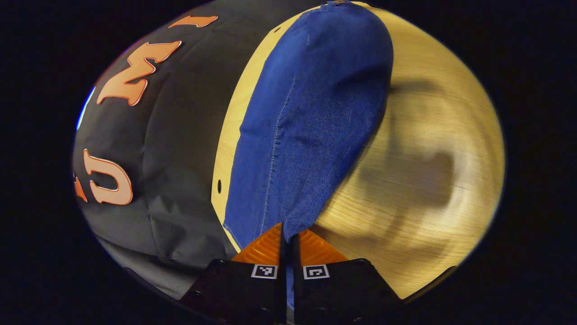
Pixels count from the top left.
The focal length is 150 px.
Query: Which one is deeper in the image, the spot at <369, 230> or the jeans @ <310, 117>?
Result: jeans @ <310, 117>
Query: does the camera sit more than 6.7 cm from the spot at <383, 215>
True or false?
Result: True
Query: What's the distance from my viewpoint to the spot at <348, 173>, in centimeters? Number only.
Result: 13.3
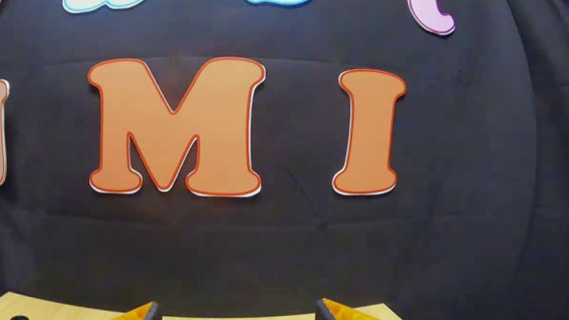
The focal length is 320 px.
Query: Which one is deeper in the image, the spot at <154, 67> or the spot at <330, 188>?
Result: spot at <330, 188>
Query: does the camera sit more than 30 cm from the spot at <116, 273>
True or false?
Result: True
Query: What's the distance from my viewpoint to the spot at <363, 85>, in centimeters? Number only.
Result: 65.7
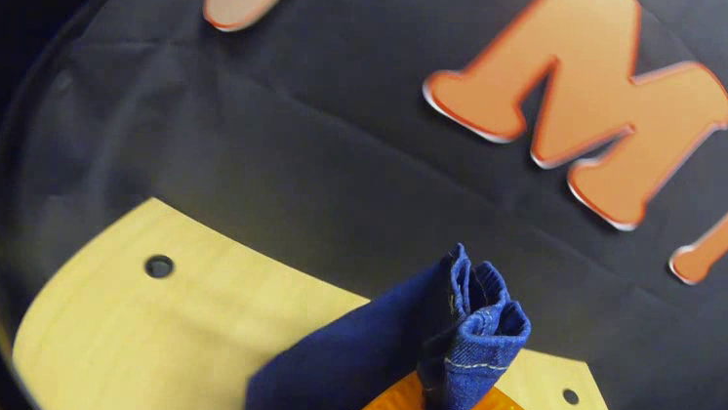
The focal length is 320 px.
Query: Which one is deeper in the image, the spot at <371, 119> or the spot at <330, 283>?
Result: spot at <330, 283>
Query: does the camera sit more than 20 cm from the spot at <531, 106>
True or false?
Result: True
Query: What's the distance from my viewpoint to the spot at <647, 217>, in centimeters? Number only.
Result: 36.9
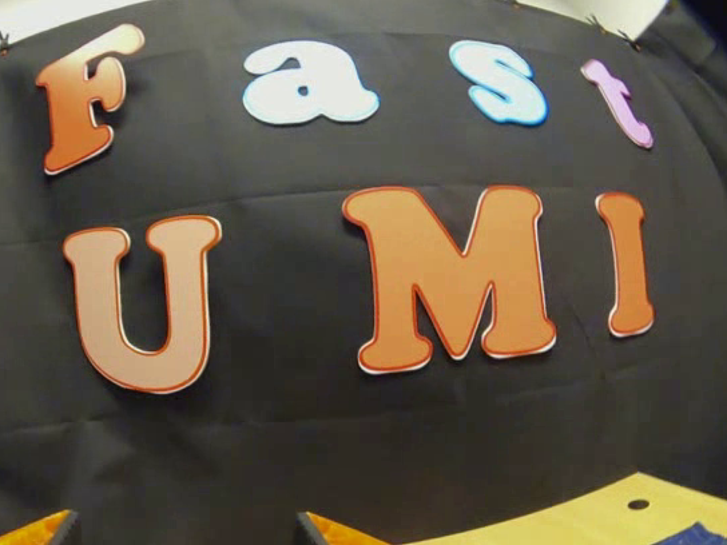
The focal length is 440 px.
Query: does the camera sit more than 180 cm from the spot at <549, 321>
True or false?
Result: False
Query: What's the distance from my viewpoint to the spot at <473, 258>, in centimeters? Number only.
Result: 81.8
